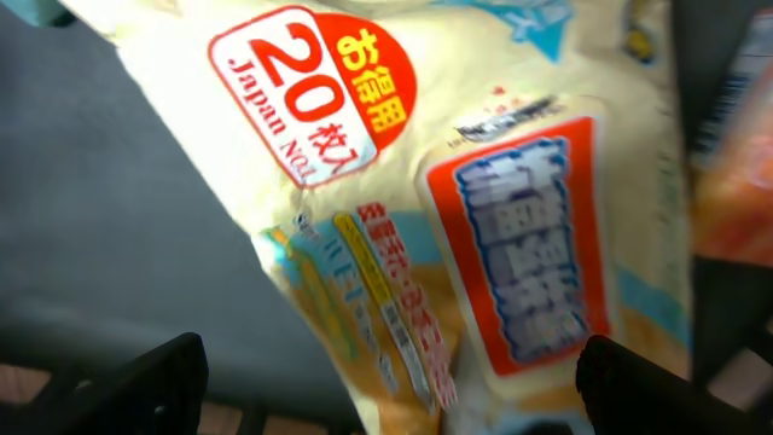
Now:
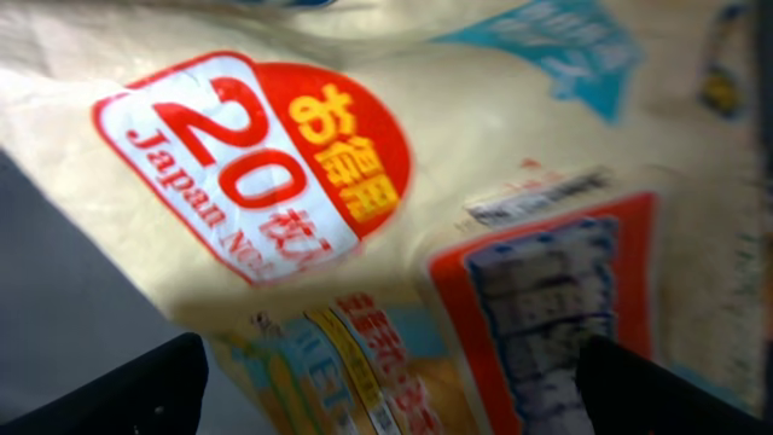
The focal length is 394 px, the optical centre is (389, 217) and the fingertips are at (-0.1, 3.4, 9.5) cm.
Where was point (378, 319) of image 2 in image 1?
[388, 228]
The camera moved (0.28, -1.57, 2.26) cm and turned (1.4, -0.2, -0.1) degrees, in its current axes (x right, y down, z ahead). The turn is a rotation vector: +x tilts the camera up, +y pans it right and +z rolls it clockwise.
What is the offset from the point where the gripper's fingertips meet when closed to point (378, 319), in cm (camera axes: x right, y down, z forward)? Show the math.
Same point in image 1: (388, 228)
Lens distortion: small
With the camera's turn undone = (388, 228) rotated by (-1.4, 0.2, 0.1) degrees = (389, 238)
Shift in y = 238 − 319 = -81 px
Pixels from centre = 238 − 217 = 21 px
Depth = (focal length × move down − pixels from centre × move ahead) ÷ shift = (394 × (-1.57) − 21 × 2.26) ÷ (-81) = (-618.58 − 47.46) ÷ (-81) = -666.04 ÷ (-81) = 8.2 cm
Right of the camera = (x − centre x) × depth ÷ focal length = (378 − 389) × 8.2 ÷ 394 = -0.2 cm
Down from the camera = (y − centre y) × depth ÷ focal length = (319 − 217) × 8.2 ÷ 394 = 2.1 cm
Offset = (right, down, depth) − fingertips = (-0.2, 2.1, 8.2) − (-0.1, 3.4, 9.5) = (-0.1, -1.3, -1.3) cm
Would the fingertips close on that exact spot? maybe
